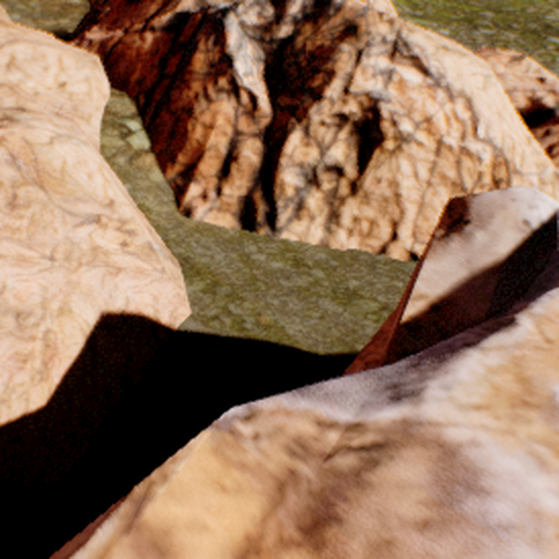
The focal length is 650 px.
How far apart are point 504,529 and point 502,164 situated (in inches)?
715

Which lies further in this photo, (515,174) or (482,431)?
(515,174)

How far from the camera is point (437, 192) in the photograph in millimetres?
19859

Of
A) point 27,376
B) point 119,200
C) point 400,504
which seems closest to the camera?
point 400,504

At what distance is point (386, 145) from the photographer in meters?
19.7

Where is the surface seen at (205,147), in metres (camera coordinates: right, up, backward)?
(-2.33, 3.98, -19.97)

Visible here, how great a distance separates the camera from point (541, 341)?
6042mm

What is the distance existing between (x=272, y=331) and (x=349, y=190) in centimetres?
624

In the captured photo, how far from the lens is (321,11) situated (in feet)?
71.4

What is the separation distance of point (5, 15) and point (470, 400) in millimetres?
31031

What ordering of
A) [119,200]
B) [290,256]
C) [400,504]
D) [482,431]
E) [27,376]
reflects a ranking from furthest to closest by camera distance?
1. [290,256]
2. [119,200]
3. [27,376]
4. [482,431]
5. [400,504]

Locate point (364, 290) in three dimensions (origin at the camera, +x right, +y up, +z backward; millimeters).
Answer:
(2199, -329, -17651)

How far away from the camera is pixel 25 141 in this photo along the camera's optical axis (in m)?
15.3

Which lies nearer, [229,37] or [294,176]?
[294,176]

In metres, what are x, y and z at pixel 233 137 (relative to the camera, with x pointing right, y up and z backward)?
(-1.45, 4.26, -19.94)

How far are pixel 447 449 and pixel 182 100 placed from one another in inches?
710

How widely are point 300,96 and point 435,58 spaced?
4.31m

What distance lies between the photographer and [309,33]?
2149 centimetres

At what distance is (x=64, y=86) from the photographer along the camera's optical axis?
20.5 metres

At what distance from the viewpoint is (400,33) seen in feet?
67.5

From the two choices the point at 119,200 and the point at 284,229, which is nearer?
the point at 119,200

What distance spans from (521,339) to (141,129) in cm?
1753

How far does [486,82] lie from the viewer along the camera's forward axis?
72.3 ft
